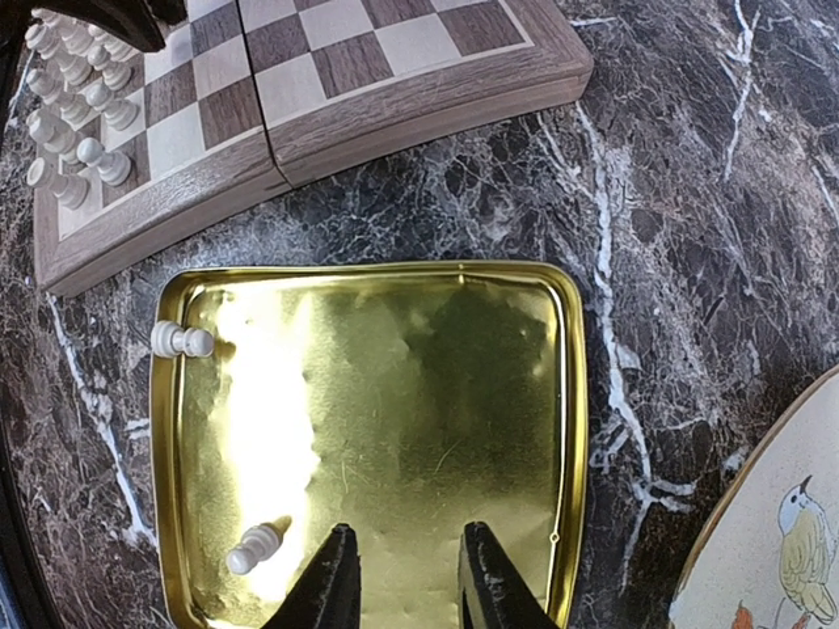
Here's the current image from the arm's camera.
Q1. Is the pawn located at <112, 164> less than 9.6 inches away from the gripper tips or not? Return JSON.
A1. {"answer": true}

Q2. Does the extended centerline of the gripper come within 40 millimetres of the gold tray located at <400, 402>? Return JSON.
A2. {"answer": true}

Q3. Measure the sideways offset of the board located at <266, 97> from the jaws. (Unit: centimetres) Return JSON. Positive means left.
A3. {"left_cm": 6.2}

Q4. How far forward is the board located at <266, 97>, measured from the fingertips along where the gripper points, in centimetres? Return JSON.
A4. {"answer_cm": 13.3}

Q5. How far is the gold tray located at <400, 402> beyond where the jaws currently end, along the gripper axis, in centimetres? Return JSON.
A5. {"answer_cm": 7.8}

